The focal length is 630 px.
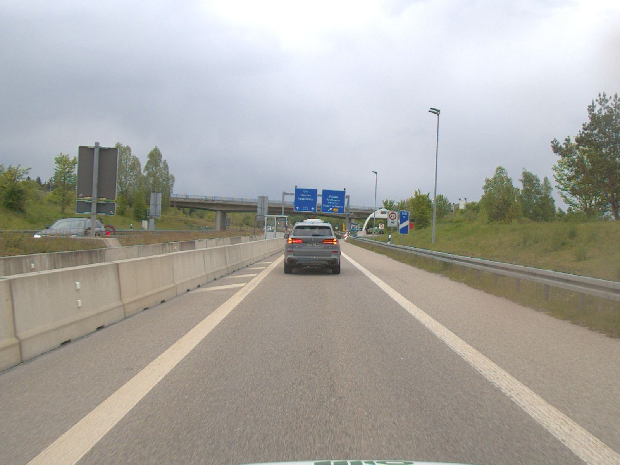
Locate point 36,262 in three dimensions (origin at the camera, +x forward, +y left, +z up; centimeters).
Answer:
(1392, 599, -63)

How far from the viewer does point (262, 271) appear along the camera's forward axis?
76.0ft

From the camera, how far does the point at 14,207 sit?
60.5 meters

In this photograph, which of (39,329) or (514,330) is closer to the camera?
(39,329)

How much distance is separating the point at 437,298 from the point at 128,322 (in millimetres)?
7332

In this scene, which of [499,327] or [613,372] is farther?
[499,327]

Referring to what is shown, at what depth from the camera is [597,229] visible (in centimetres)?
2768

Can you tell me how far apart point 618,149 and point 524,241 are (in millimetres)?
10140

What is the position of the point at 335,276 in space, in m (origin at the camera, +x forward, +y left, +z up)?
(20.73, -0.85, -1.38)

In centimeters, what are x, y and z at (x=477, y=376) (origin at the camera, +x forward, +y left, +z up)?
(663, -179, -147)

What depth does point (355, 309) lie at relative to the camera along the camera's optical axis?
40.0 feet

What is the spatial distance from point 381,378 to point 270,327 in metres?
3.66

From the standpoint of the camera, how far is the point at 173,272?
548 inches

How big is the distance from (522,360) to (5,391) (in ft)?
18.4

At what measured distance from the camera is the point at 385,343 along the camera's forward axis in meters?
8.60

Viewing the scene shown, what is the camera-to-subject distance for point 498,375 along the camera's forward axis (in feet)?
21.9

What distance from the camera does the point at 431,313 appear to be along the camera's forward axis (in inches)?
462

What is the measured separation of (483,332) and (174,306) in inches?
235

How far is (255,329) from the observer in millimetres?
9635

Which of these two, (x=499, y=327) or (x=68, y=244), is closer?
(x=499, y=327)

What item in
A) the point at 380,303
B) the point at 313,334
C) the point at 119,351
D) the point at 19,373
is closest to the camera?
the point at 19,373

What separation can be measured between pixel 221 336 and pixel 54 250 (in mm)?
8379

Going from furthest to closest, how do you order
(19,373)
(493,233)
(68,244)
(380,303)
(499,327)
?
1. (493,233)
2. (68,244)
3. (380,303)
4. (499,327)
5. (19,373)
